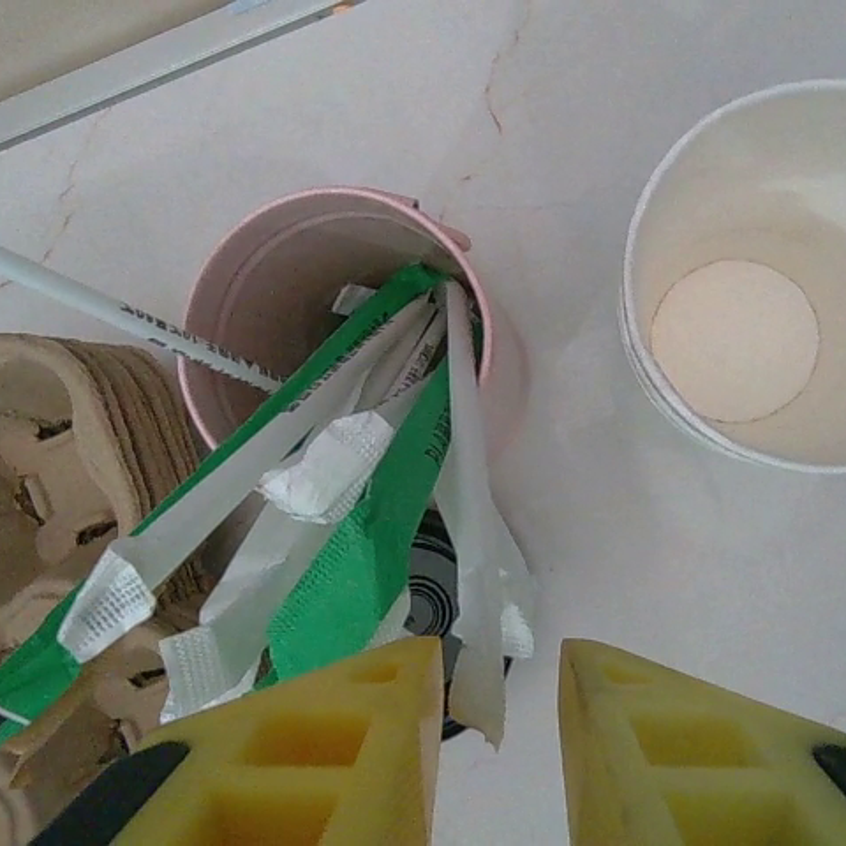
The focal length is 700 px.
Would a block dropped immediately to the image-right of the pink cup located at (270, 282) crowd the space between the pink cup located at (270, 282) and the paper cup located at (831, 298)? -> yes
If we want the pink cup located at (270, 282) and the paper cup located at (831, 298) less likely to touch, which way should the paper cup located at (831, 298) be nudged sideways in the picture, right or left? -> right
